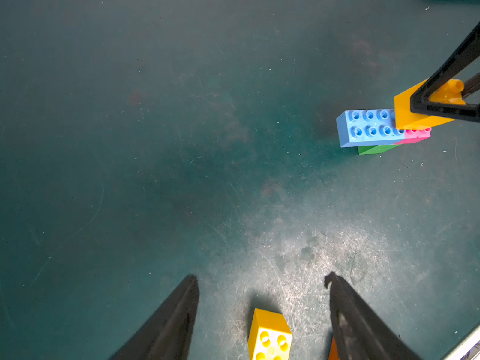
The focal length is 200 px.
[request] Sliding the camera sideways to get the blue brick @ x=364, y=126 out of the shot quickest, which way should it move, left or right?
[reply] left
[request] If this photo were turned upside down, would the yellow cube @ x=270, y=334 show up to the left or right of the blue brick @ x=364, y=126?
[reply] right
